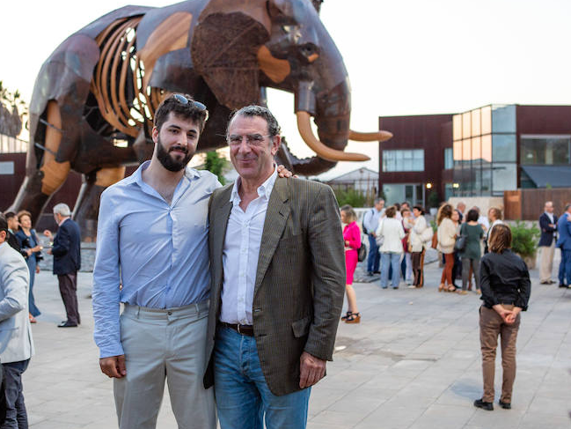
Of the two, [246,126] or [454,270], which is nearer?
[246,126]

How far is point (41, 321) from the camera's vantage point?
8.77 m

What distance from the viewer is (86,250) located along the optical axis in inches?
670

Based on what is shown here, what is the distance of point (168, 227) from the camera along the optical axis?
290 cm

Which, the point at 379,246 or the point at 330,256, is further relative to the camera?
the point at 379,246

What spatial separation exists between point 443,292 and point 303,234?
9447 mm

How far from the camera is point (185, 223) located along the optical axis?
2.91 metres

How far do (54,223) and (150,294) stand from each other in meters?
24.2

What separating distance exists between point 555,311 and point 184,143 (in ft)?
26.7

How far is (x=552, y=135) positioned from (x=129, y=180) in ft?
146

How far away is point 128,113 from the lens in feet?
37.5

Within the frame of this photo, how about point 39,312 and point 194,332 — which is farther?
point 39,312

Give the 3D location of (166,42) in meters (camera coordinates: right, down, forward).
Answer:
(-1.78, -2.57, 10.34)

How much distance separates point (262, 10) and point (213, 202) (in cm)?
760

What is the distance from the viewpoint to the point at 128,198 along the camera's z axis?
9.63ft

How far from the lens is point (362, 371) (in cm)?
635

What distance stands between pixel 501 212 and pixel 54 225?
19.2 metres

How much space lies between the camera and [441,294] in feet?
38.1

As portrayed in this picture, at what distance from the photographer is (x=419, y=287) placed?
40.8 feet

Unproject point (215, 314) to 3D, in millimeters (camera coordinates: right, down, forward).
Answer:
(-286, 403, 2835)

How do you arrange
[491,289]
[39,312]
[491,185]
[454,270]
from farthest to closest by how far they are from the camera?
[491,185], [454,270], [39,312], [491,289]

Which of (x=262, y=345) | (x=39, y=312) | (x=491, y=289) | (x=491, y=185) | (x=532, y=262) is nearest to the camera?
(x=262, y=345)

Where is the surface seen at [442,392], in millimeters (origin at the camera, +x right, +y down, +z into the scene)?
(1250, 1421, 5684)
